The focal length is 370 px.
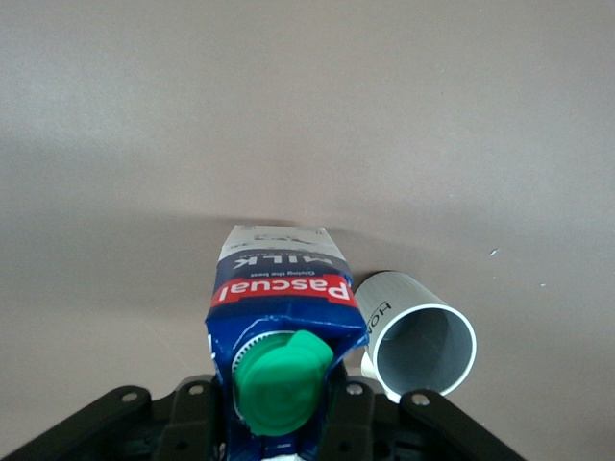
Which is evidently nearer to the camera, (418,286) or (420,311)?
(418,286)

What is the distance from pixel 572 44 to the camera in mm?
346

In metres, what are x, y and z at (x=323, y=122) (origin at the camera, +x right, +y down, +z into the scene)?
(0.012, -0.101, 0.336)

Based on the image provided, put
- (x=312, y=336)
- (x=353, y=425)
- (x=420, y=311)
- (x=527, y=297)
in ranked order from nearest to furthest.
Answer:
1. (x=353, y=425)
2. (x=312, y=336)
3. (x=420, y=311)
4. (x=527, y=297)

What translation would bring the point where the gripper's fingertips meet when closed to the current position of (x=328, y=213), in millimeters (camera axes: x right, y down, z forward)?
(27, -82, 188)

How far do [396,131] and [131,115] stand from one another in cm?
23.5

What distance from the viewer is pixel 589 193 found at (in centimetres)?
37.7

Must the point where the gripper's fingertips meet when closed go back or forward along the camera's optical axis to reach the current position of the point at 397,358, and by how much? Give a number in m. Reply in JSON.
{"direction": "forward", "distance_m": 0.184}

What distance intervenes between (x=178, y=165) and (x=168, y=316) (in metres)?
0.143

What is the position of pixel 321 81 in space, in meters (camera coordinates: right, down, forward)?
(0.010, -0.136, 0.329)

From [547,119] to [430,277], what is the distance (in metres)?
0.189

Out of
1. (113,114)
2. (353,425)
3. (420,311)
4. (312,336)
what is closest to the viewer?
(353,425)

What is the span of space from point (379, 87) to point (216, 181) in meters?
0.169

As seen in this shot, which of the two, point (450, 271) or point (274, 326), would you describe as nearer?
point (274, 326)

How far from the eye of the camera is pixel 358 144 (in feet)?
1.126

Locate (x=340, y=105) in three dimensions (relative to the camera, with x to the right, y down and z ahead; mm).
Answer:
(27, -117, 335)

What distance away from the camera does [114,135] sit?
1.049 feet

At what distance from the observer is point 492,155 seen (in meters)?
0.358

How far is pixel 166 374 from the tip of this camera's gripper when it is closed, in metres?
0.254

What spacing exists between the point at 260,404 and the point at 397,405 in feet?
0.141

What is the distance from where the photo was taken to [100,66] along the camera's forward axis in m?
0.308

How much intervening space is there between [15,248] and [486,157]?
44.3cm

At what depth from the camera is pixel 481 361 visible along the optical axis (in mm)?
402

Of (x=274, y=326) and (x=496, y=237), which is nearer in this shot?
(x=274, y=326)

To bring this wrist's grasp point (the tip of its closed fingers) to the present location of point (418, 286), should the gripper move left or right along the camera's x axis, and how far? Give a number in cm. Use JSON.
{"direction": "right", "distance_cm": 10.5}

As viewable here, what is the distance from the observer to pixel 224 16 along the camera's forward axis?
0.311 metres

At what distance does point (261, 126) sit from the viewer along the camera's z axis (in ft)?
1.086
